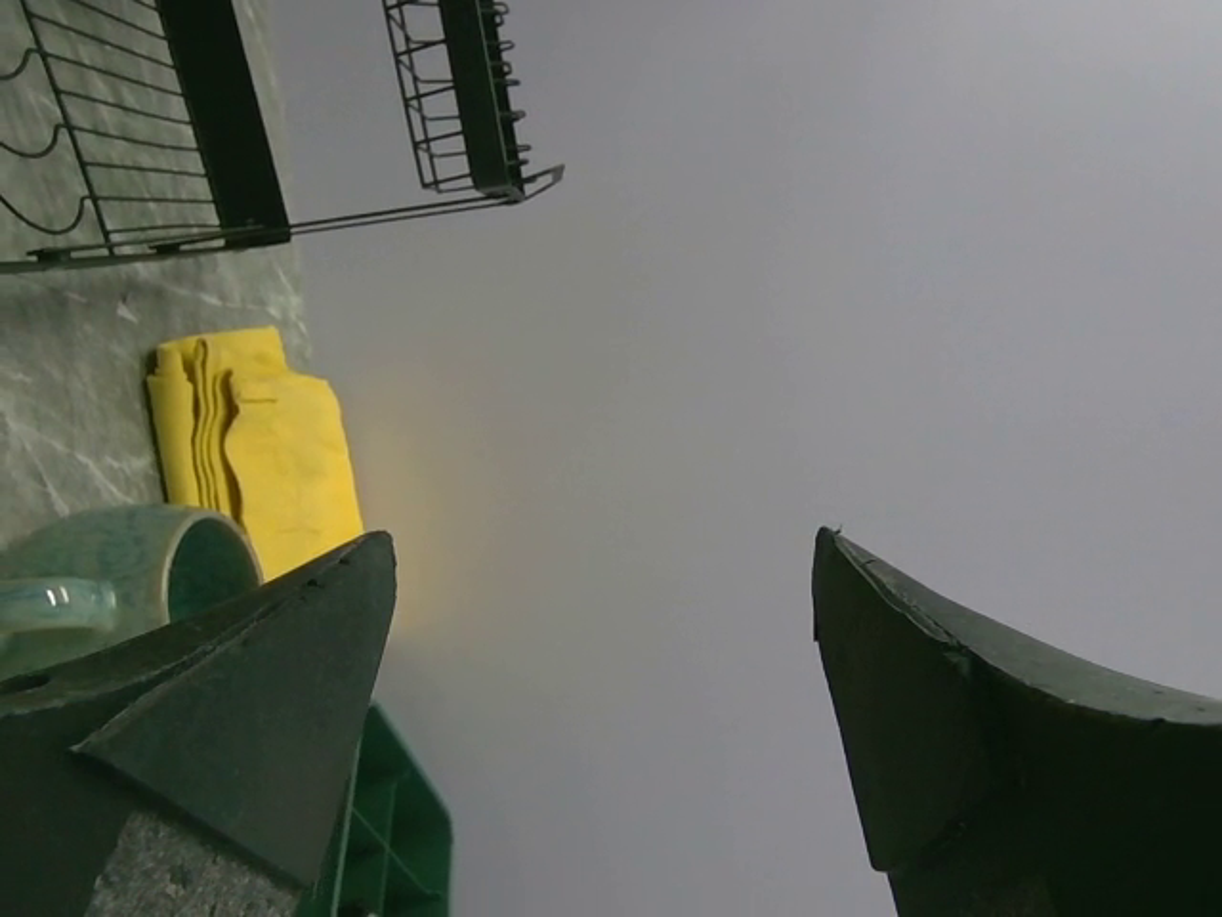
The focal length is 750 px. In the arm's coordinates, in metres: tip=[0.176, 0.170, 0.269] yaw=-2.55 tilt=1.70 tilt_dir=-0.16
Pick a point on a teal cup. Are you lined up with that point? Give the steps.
Teal cup: pixel (100, 577)
Spot straight below the gripper: left of the image
Error right in the image ≈ 0.002 m
Error up in the image ≈ 0.153 m
Image right, in the arm's axes = (cos(yaw), sin(yaw)) = (cos(-2.55), sin(-2.55)) = (-0.830, -0.558)
Image up, in the arm's axes = (-sin(yaw), cos(yaw)) = (0.558, -0.830)
Move = error right · image right + error up · image up = 0.002 · (-0.830, -0.558) + 0.153 · (0.558, -0.830) = (0.084, -0.128) m
Goal = tip + move = (0.176, 0.170) + (0.084, -0.128) = (0.260, 0.042) m
Length of the move = √(0.084² + (-0.128)²) = 0.153 m
Lined up (within 0.02 m)? 0.153 ≥ 0.02, so no
